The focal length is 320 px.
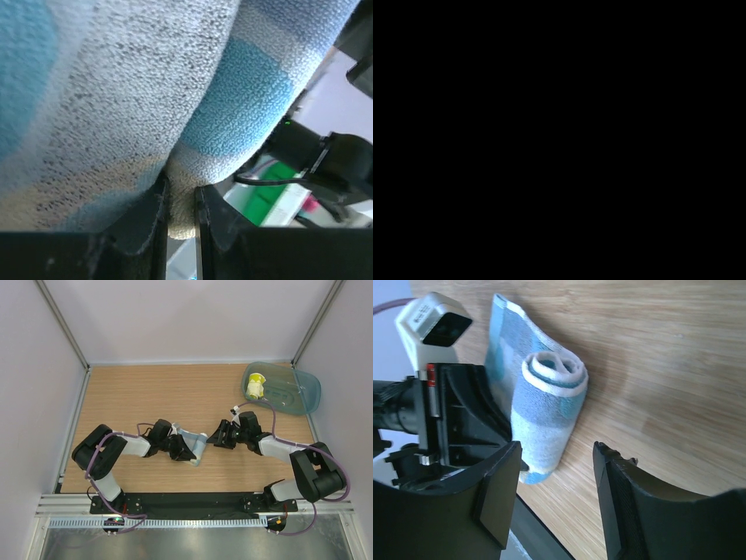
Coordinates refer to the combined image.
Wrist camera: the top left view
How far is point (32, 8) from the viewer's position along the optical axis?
0.198ft

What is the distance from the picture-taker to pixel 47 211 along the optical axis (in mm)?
96

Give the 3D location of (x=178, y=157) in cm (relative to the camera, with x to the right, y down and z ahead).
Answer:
(-0.3, 0.7, 12.8)

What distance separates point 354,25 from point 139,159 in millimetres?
152

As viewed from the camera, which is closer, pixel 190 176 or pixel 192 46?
pixel 192 46

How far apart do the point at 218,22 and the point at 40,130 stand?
60mm

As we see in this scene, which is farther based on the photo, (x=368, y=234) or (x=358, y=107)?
(x=358, y=107)

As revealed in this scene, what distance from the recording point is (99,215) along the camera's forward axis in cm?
11.2

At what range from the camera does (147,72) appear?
9.2 cm

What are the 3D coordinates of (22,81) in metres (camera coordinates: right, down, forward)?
(-0.035, -0.013, 0.067)

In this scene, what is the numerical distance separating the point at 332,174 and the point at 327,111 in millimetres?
373

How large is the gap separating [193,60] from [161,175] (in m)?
0.05

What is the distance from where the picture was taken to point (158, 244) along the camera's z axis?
81 mm

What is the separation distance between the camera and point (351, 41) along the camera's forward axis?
188mm

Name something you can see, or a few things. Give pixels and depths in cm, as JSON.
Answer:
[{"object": "towel", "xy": [94, 62], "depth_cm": 7.9}]

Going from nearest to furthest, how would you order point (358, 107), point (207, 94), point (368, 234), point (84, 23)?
point (368, 234) → point (84, 23) → point (207, 94) → point (358, 107)

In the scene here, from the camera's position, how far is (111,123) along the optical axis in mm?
93

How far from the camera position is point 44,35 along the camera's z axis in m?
0.07
